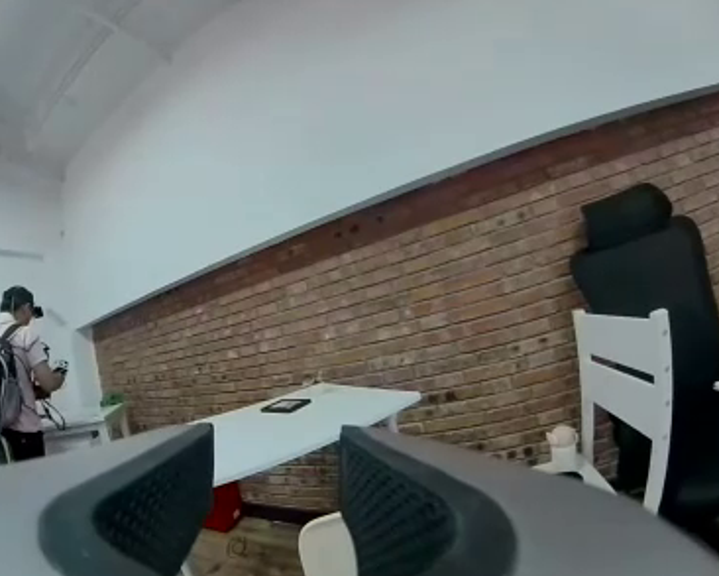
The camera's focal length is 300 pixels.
| closer one (the raised lid seen at (325, 553), the spot at pixel (167, 22)) | raised lid seen at (325, 553) |
| depth to the spot at pixel (354, 115) (metres) | 1.13 |
| front-most of the spot at pixel (254, 28), the spot at pixel (391, 77) | spot at pixel (391, 77) |
